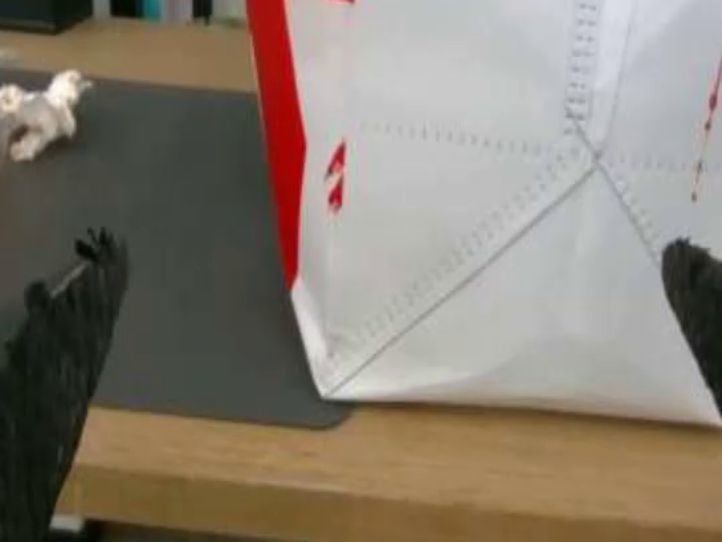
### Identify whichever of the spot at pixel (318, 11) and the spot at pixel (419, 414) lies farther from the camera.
When the spot at pixel (318, 11) and the spot at pixel (419, 414) are compared by camera distance, the farther is the spot at pixel (419, 414).

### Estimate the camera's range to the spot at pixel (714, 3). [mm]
The depth of the spot at pixel (714, 3) is 243 millimetres.

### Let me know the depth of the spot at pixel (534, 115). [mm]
The distance from the camera to the spot at pixel (534, 115) is 252 millimetres.

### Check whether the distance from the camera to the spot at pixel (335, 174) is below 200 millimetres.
No

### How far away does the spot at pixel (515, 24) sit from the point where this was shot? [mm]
The distance between the lens and the spot at pixel (515, 24) is 244 millimetres.

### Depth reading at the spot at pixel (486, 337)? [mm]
Relative to the camera, the spot at pixel (486, 337) sits at a depth of 278 millimetres.

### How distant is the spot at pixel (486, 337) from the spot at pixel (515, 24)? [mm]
The segment joining the spot at pixel (515, 24) and the spot at pixel (486, 337) has a length of 97 millimetres.

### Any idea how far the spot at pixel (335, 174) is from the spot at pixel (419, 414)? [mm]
The segment joining the spot at pixel (335, 174) and the spot at pixel (419, 414) has a length of 92 millimetres.

